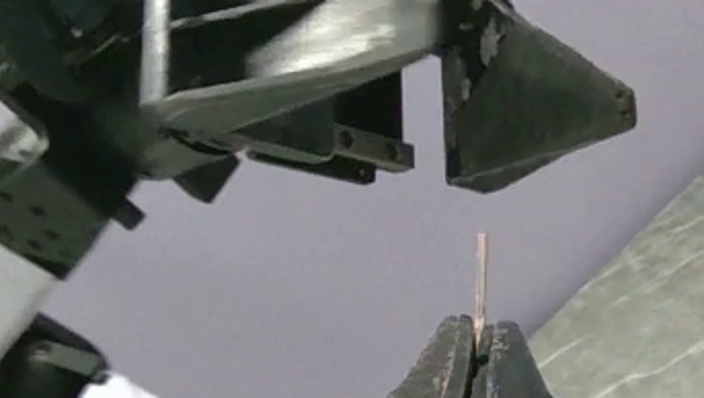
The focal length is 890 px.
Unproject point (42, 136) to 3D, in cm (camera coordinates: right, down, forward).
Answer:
(-11.6, -2.4, 37.0)

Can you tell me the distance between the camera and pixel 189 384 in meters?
0.86

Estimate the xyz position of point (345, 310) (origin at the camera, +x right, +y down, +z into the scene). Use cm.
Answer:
(-0.3, 10.6, 85.2)

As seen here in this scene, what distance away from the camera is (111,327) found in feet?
2.74

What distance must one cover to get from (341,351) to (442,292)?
112mm

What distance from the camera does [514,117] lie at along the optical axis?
28.3 cm

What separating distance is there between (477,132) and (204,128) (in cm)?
9.3

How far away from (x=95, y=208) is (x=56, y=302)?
475 mm

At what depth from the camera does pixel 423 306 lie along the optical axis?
85.6 centimetres

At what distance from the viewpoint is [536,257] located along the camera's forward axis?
0.84m

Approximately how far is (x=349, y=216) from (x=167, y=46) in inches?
22.80

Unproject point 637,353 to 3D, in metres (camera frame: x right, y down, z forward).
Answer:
(0.234, 0.127, 0.701)

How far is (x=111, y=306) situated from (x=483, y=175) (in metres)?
0.60

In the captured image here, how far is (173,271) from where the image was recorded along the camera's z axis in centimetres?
82.3

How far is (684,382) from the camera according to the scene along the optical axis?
0.63m

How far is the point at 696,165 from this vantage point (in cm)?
81.7

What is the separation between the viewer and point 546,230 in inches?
32.66

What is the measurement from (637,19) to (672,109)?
0.09 meters
